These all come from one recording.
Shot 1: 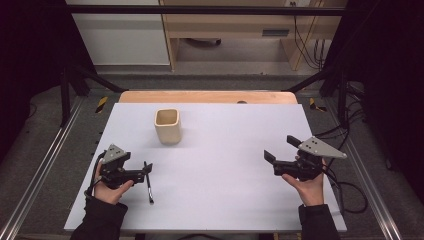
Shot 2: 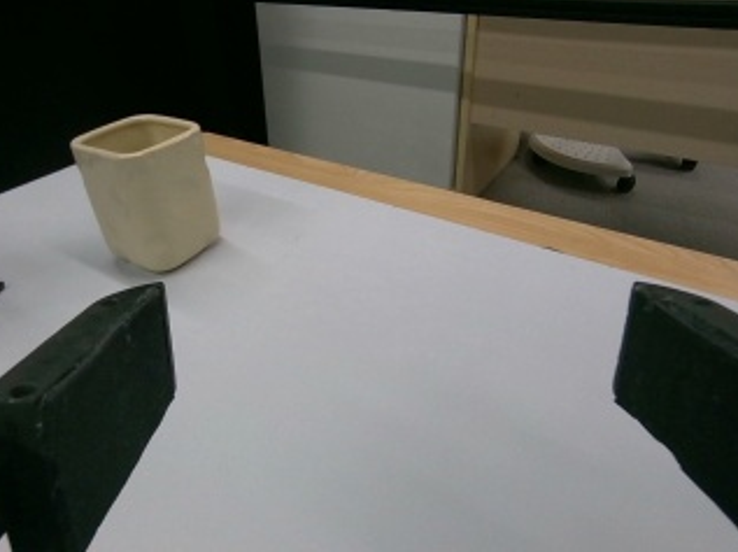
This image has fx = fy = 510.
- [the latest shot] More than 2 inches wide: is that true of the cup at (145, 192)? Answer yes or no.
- Yes.
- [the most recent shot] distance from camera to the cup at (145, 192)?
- 14.8 inches.
